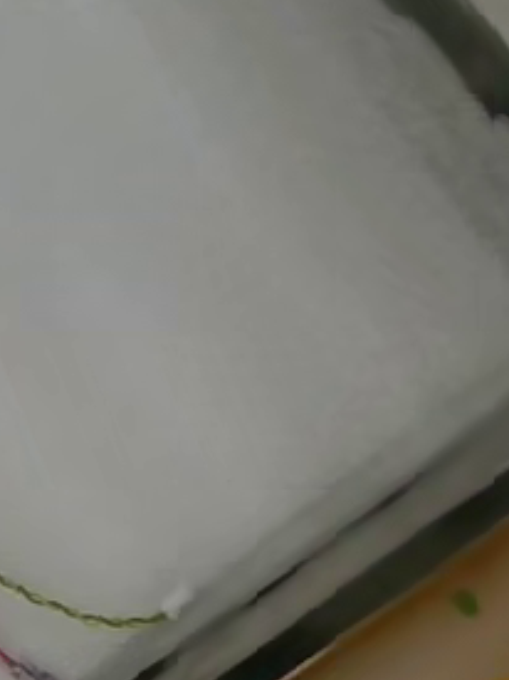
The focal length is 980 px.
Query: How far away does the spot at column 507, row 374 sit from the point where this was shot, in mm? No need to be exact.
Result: I'd say 230 millimeters.
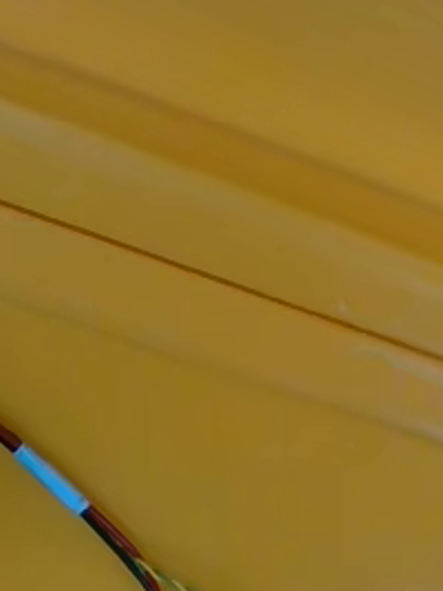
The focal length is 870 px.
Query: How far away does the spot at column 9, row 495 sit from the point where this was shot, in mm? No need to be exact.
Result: I'd say 224 millimeters.
